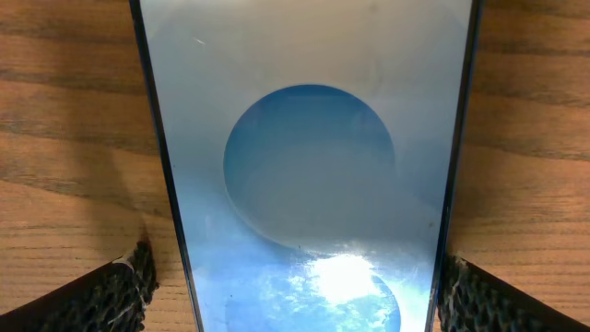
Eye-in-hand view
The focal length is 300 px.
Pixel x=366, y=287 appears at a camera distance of 10 cm.
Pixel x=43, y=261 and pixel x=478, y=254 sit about 14 cm from each other.
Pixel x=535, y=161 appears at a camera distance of 8 cm.
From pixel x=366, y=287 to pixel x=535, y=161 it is 6 cm.
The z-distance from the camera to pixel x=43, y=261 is 9 cm.
